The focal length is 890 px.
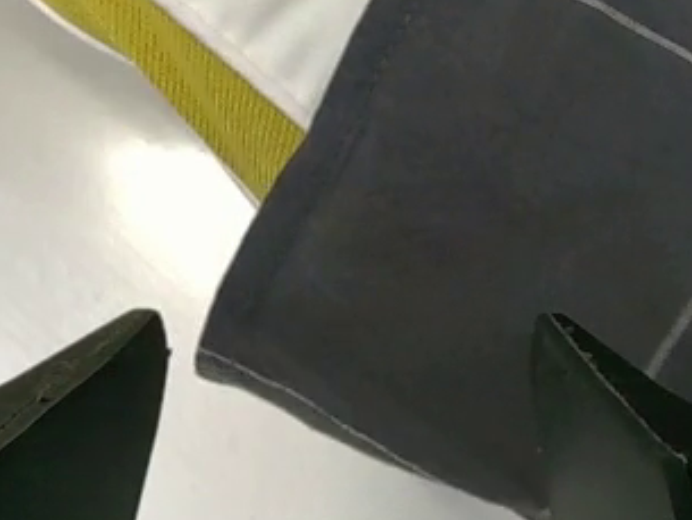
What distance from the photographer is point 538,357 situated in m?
0.143

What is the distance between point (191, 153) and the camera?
34.4cm

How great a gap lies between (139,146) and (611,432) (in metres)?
0.278

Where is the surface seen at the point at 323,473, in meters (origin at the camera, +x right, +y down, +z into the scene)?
(-0.008, 0.078, 0.330)

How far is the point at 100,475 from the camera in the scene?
0.394 ft

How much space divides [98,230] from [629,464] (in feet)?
0.931

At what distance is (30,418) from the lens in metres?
0.099

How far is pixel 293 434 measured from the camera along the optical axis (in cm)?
33.2

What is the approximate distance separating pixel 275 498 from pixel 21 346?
0.113 meters

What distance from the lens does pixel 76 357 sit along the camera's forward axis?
123mm

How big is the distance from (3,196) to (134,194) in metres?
0.052

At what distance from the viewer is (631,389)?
0.106m

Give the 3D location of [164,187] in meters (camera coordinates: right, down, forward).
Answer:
(-0.069, -0.028, 0.344)

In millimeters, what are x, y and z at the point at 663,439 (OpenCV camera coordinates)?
(32, 18, 90)

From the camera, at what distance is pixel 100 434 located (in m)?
0.120

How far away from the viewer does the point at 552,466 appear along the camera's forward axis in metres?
0.133
